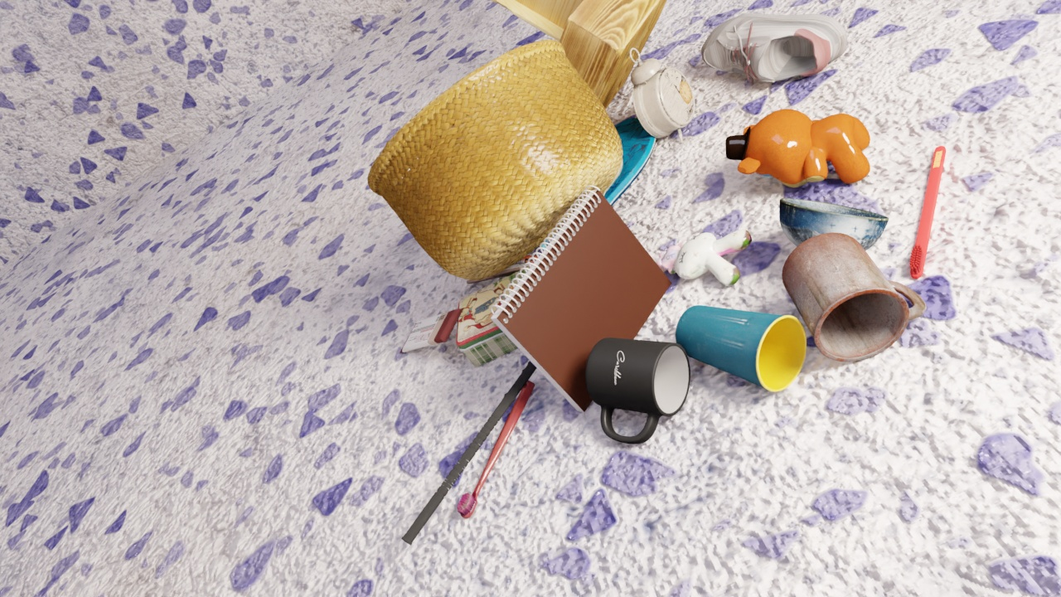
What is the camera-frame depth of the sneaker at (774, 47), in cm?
116.7
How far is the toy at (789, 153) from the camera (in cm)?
96.7
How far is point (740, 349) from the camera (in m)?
0.766
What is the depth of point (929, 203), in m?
0.835
